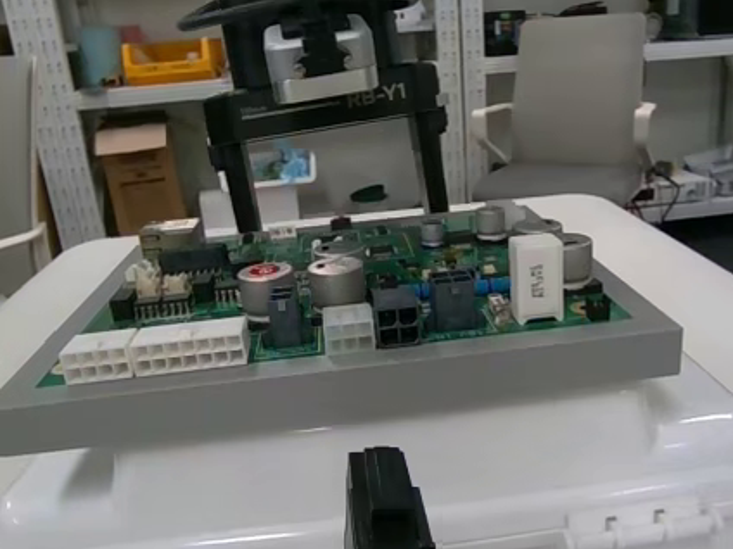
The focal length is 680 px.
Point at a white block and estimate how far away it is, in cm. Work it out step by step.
Pixel: (536, 270)
Endpoints: (535, 233), (535, 318)
Span in pixels = 318 - 233 = 85 px
Actual span ~ 2.5 cm
Depth = focal length * actual span / span in pixels = 680 * 2.5 / 85 = 20.0 cm
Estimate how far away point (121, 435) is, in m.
0.183
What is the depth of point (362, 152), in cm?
291.2
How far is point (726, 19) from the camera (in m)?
2.851
